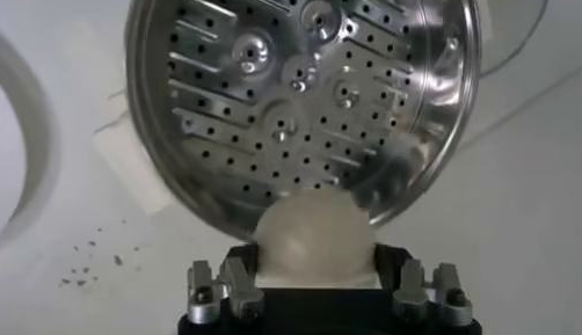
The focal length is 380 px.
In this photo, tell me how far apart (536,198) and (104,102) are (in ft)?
1.792

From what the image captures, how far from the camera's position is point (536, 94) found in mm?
637

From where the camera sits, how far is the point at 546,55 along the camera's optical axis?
2.032 ft

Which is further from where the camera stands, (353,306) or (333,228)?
(333,228)

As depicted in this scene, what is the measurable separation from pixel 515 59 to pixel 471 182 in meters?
0.217

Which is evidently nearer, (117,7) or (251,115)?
(251,115)

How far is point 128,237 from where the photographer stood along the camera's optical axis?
525 mm

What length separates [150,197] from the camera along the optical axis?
31.6cm

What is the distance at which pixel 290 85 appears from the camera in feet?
1.212

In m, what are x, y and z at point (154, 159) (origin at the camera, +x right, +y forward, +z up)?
(-0.103, 0.288, 0.006)

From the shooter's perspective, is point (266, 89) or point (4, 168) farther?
point (4, 168)

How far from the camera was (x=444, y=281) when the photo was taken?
16.3 cm

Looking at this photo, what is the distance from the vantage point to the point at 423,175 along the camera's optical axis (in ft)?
1.157

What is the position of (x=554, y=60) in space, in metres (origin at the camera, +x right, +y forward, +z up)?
(0.448, 0.627, 0.181)

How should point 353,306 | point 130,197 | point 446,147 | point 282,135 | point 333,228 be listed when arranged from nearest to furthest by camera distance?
point 353,306 < point 333,228 < point 446,147 < point 282,135 < point 130,197

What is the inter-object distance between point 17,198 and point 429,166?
458 millimetres

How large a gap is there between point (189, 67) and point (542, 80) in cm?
59.9

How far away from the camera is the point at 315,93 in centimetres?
37.8

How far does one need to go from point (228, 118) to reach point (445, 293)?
0.263 meters

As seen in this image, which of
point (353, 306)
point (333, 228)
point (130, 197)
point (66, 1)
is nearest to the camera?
point (353, 306)

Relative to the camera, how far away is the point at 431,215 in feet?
1.967

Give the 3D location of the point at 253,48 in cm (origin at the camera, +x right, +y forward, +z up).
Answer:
(-3.5, 34.9, 11.0)
